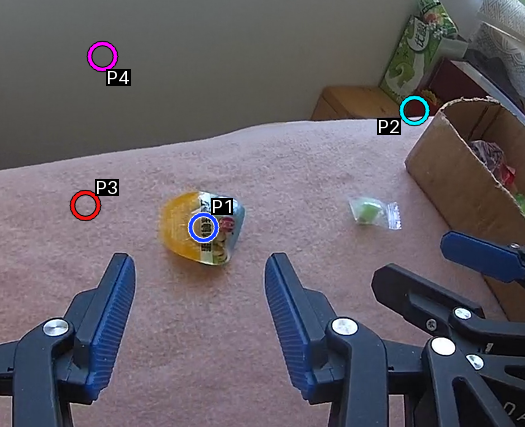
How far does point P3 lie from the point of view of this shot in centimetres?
About 18.0 centimeters.

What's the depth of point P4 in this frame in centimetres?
About 49.9 centimeters.

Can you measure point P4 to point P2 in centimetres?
About 77.0 centimeters.

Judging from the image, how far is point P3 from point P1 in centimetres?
About 7.2 centimeters.

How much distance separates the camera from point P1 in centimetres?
About 17.6 centimeters.

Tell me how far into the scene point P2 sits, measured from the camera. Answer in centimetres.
About 83.8 centimeters.

